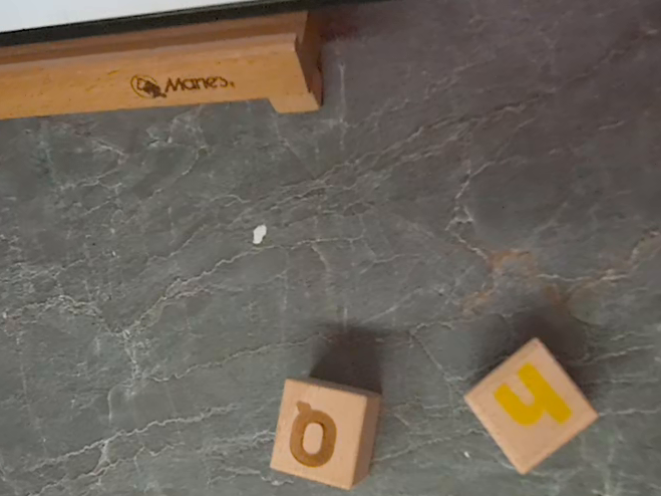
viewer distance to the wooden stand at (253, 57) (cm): 21.6
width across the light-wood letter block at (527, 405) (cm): 2.9
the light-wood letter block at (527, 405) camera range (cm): 21.1
